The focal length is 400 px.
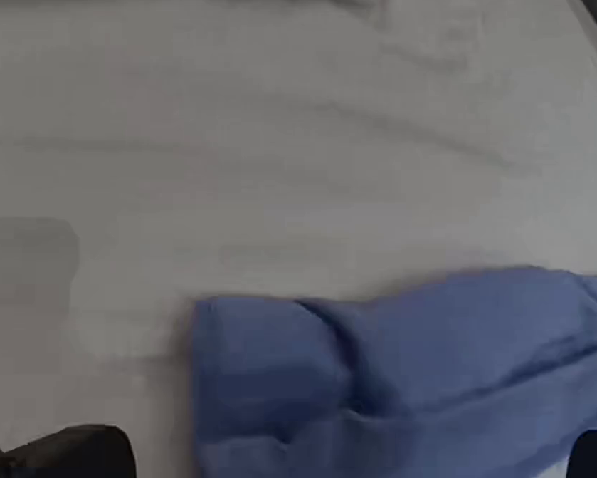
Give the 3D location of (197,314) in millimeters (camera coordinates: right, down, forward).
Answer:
(-37, 27, 144)

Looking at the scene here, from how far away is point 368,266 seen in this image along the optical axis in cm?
19.6

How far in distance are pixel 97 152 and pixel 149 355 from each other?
80 millimetres

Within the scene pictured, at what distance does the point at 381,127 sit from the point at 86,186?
16.5cm

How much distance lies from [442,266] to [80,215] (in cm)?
18.6

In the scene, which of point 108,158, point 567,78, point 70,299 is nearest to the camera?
point 70,299

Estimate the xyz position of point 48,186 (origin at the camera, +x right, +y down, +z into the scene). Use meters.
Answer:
(-0.095, -0.019, 0.135)

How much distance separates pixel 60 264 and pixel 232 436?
0.283 ft

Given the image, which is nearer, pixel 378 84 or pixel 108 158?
pixel 108 158

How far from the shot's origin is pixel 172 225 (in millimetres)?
155

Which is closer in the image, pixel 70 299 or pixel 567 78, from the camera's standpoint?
pixel 70 299

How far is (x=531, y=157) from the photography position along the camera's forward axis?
329 mm

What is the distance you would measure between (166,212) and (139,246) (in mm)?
17

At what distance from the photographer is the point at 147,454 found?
0.404 feet

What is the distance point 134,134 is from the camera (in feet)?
0.516

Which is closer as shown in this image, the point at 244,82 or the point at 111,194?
the point at 111,194

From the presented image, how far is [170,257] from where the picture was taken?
150mm

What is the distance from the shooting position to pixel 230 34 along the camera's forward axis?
198 millimetres

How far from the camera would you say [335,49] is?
0.770 ft

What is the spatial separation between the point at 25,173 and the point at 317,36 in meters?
0.180

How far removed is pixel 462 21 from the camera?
35.0 centimetres

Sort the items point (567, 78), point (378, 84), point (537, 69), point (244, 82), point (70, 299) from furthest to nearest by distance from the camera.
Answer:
point (567, 78), point (537, 69), point (378, 84), point (244, 82), point (70, 299)

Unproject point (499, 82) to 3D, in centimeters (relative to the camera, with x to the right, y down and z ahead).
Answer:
(19.4, -15.6, 34.4)
